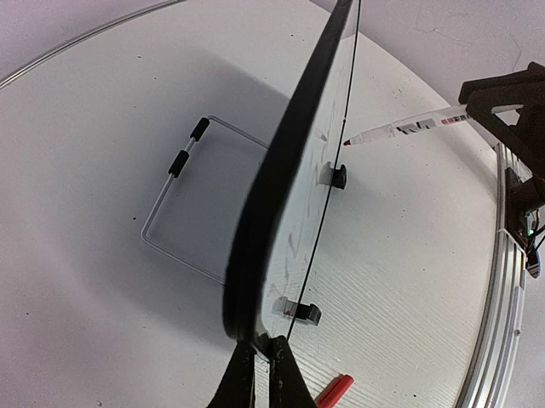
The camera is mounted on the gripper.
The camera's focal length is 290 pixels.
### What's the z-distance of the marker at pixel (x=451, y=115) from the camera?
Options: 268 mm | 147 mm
147 mm

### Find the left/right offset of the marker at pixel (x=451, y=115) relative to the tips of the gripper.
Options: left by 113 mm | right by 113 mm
right by 113 mm

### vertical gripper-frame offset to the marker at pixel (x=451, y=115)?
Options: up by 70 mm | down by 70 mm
up by 70 mm

